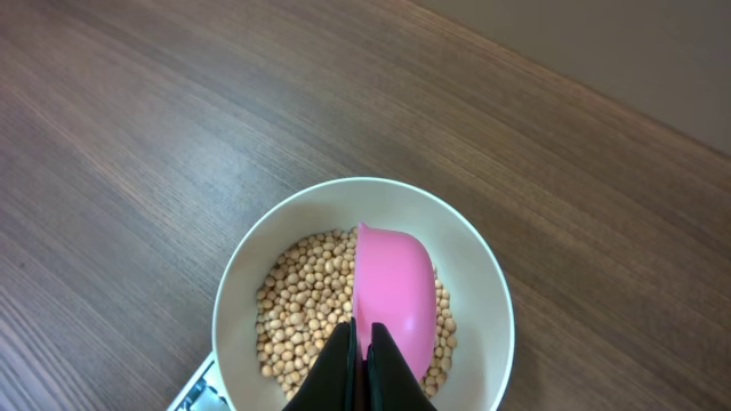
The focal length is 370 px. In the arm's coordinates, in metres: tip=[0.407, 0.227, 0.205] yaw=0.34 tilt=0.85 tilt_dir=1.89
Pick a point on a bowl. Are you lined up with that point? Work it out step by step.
Bowl: pixel (384, 203)
Where the gripper would land if lowered vertically: (356, 359)
Offset right in the picture ≈ 0.018 m
Offset up in the picture ≈ 0.098 m
Picture right, in the arm's axes = (cos(yaw), sin(yaw)) = (cos(0.34), sin(0.34)) = (0.943, 0.333)
Picture up, in the arm's axes = (-sin(yaw), cos(yaw)) = (-0.333, 0.943)
Move = offset right * picture right + offset up * picture up = 0.018 * (0.943, 0.333) + 0.098 * (-0.333, 0.943) = (-0.016, 0.098) m
Target = tip + move = (0.407, 0.227) + (-0.016, 0.098) = (0.391, 0.325) m
Distance to move = sqrt((-0.016)^2 + 0.098^2) = 0.099 m
Lined up (within 0.02 m)? 0.099 >= 0.02, so no
